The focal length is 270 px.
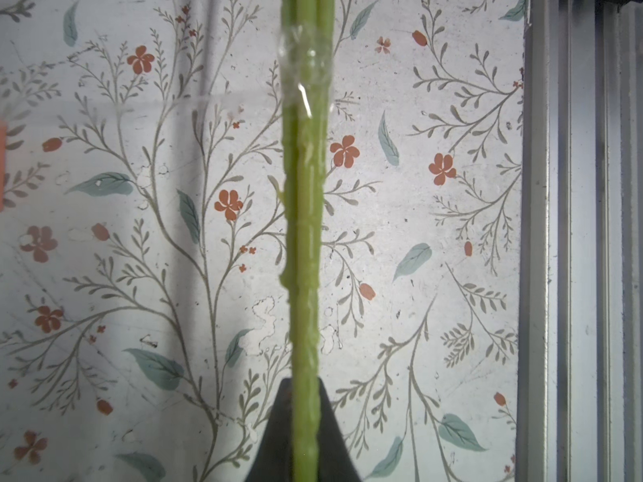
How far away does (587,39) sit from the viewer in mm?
196

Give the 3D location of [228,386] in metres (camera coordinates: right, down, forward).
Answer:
(-0.050, 0.072, 0.142)

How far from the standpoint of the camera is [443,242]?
169 mm

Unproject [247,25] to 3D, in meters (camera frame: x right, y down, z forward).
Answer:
(-0.043, -0.118, 0.154)

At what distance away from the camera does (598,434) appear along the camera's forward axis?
0.180 m

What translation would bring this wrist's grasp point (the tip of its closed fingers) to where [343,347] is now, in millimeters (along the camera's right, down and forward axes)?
(17, 7, 58)

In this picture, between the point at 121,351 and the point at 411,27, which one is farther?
the point at 411,27

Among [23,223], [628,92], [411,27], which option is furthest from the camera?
[628,92]

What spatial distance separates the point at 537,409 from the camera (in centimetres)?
17.3

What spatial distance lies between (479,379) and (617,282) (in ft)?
0.378

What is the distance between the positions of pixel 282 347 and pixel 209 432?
0.180 feet

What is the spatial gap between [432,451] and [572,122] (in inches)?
8.57

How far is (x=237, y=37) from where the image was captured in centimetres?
15.2

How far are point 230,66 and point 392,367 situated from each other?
7.33 inches

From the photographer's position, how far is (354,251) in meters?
0.158

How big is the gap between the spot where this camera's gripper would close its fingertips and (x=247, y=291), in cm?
6.6

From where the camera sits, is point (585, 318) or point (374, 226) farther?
point (585, 318)

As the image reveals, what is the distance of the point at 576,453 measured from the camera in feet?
0.578

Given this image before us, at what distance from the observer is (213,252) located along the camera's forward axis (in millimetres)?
144

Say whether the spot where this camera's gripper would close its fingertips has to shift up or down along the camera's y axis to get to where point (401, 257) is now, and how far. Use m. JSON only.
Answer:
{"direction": "up", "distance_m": 0.041}

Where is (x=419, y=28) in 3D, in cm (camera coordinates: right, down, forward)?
(6.2, -12.6, 17.3)

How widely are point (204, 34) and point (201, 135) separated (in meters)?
0.056

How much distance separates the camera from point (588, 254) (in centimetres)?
18.6

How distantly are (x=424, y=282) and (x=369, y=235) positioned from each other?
0.043m

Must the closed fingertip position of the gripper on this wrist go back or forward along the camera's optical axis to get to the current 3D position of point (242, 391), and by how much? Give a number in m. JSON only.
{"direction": "forward", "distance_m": 0.047}

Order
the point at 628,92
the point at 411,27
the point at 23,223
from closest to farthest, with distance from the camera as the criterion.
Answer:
the point at 23,223 < the point at 411,27 < the point at 628,92

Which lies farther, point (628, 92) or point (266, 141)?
point (628, 92)
